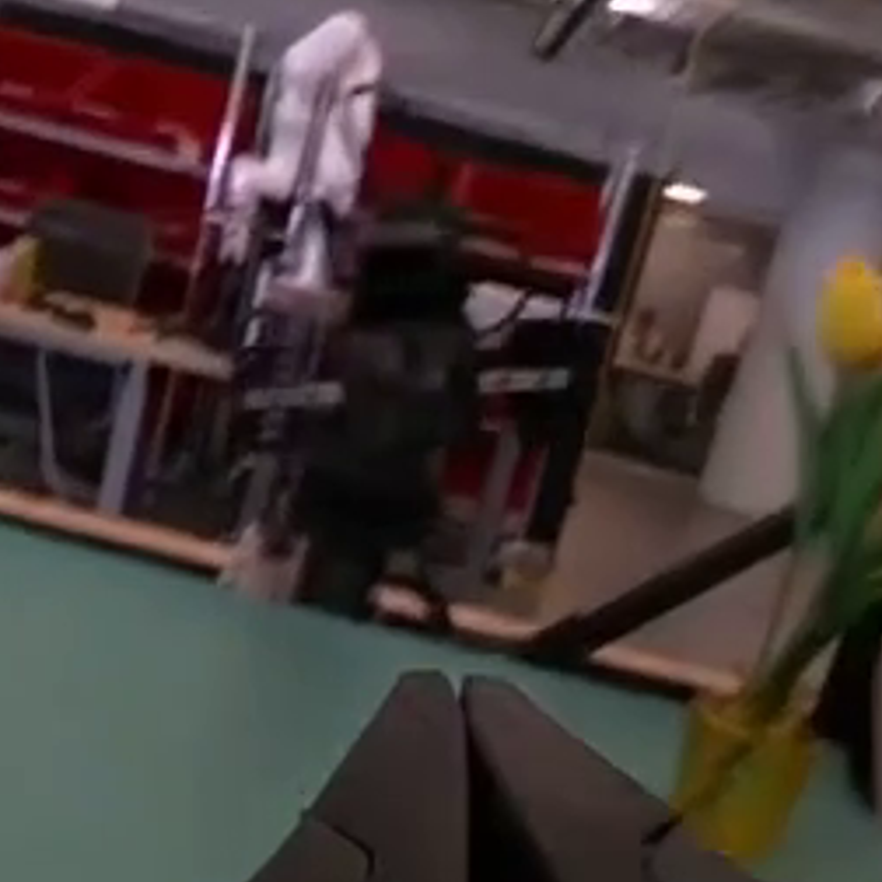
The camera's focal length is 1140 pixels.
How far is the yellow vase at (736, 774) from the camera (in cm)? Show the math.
True size: about 6.7 cm
Endpoints: (679, 764), (803, 786)
Apparent size = sqrt((803 - 679)^2 + (786 - 764)^2) = 126 px
Depth = focal length * true size / apparent size = 1140 * 6.7 / 126 = 60.6 cm
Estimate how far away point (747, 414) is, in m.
4.695
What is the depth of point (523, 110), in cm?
451.2
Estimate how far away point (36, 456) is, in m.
3.616
